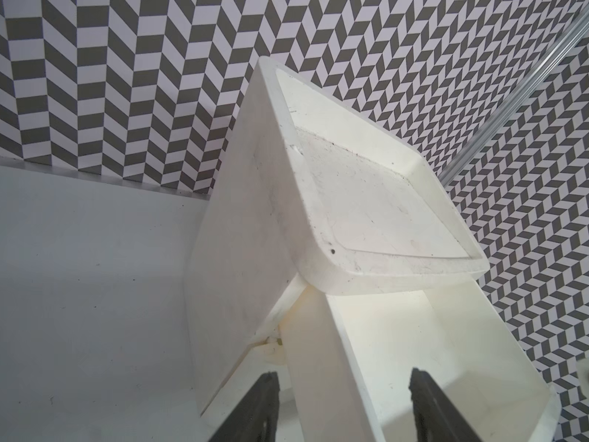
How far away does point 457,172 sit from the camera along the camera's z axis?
29.60 inches

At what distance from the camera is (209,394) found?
247 millimetres

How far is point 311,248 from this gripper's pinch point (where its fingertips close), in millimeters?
53

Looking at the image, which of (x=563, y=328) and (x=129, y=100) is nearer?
(x=129, y=100)

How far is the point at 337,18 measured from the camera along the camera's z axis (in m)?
0.398

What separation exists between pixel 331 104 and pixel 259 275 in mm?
173

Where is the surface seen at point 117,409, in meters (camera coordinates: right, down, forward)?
(-0.164, 0.166, 0.251)

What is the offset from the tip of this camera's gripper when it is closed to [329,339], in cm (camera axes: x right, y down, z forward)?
(0.5, 0.5, 3.7)

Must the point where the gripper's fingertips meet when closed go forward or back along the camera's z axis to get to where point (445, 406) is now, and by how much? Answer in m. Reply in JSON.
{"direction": "back", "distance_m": 0.029}

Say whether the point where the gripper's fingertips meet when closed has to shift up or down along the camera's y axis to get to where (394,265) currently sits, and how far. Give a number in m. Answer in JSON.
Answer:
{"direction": "up", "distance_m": 0.029}

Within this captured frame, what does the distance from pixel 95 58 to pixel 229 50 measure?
0.528 ft

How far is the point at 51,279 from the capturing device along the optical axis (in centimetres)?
30.6

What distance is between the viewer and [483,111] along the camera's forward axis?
66.1cm

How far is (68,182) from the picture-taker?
394 millimetres

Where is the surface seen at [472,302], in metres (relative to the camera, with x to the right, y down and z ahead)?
(0.232, 0.100, 0.289)

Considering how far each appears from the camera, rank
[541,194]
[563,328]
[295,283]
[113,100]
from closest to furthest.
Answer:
1. [295,283]
2. [113,100]
3. [563,328]
4. [541,194]

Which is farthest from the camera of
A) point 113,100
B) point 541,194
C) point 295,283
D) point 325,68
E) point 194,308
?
point 541,194

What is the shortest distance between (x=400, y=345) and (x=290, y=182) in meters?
0.217

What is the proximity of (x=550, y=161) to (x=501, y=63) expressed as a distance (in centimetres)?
26.5

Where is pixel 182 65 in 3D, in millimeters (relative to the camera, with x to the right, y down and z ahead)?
(-152, -202, 382)

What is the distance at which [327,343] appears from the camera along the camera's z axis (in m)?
0.130

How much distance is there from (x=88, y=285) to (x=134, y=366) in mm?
106

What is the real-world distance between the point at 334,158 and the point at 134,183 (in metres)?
0.372

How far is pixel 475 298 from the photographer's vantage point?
11.29 inches

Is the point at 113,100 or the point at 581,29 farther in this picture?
the point at 581,29

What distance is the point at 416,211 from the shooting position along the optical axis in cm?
29.8

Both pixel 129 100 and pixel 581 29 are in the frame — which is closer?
pixel 129 100
